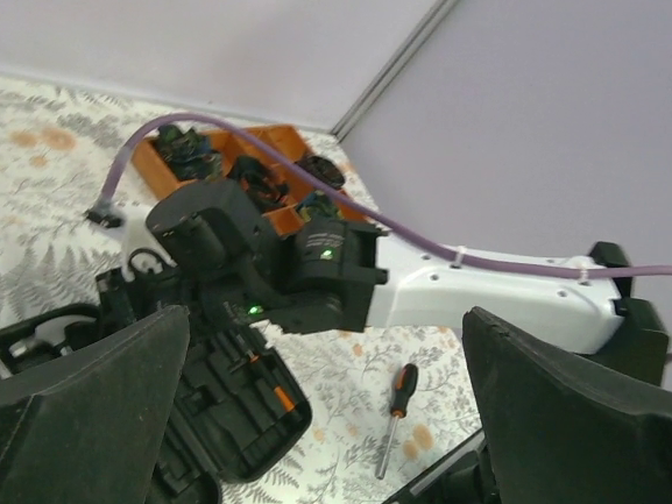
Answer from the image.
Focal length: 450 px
Input: Guess how far the point at (634,207) is from the lens.
a: 29 inches
b: 44 inches
c: 19 inches
d: 67 inches
Output: a: 29 inches
Input: Looking at this photo, what's the depth of the point at (326,501)?
a: 12 inches
b: 36 inches
c: 63 inches
d: 21 inches
Output: d: 21 inches
Input: Estimate the real-world distance between the point at (615,82) and the point at (122,467).
a: 35 inches
b: 66 inches
Output: a: 35 inches
